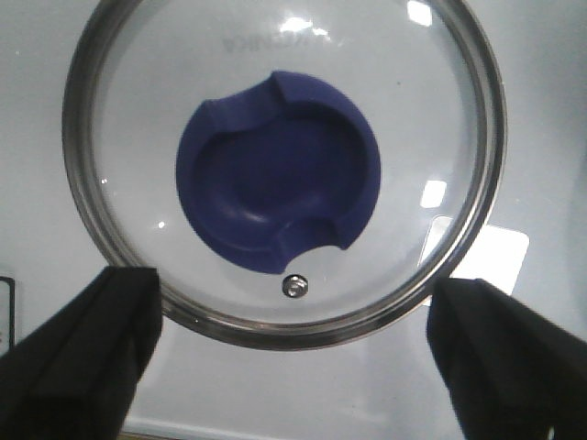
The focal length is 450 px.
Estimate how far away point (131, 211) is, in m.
0.199
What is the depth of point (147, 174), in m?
0.195
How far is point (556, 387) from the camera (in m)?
0.071
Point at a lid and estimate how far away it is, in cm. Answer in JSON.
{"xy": [263, 150], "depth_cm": 14.1}
